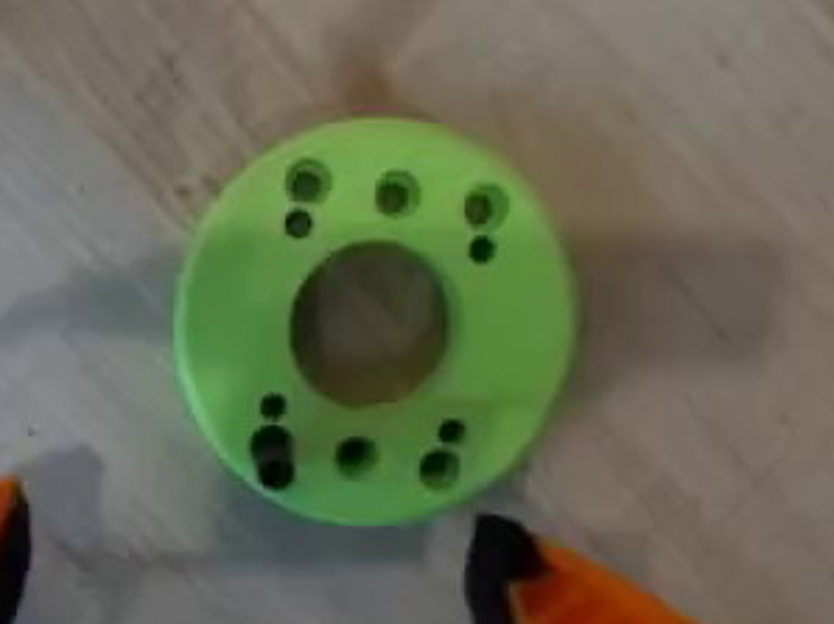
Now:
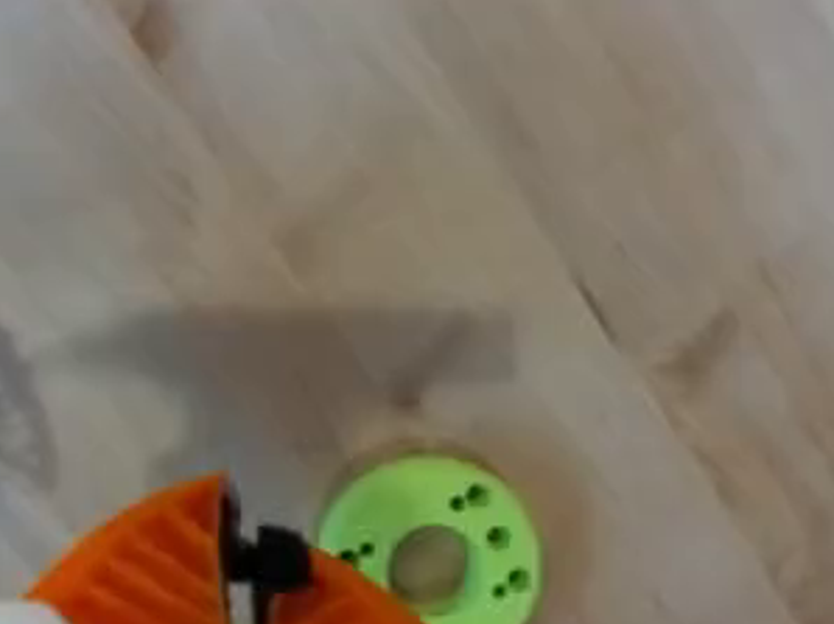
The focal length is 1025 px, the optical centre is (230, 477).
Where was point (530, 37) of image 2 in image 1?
out of view
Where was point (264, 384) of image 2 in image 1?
[103, 89]
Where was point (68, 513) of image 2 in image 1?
out of view
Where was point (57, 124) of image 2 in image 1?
out of view
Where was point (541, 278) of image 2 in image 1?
out of view
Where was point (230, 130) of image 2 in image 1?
out of view
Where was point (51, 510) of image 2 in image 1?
out of view
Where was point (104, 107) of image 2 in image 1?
out of view
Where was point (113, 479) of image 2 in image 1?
out of view
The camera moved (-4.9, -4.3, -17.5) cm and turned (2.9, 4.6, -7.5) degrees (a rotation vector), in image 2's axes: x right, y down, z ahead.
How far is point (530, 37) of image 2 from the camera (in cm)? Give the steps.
In image 1: out of view, so can't triangulate
Estimated depth ≈ 39.5 cm
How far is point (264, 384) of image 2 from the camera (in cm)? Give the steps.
In image 1: (103, 89)
Lens distortion: small
With the camera's turn undone = (103, 89) rotated by (-2.9, -4.6, 7.5) degrees = (70, 125)
Parallax in y = 125 - 384 = -259 px
Pixels from centre = 125 - 477 = -352 px
Depth = (focal length · move down - pixels from centre · move ahead) / parallax = (1025 · (-4.3) - (-352) · (-17.5)) / (-259) = (-4407.5 - 6160) / (-259) = -10567.5 / (-259) = 40.8 cm
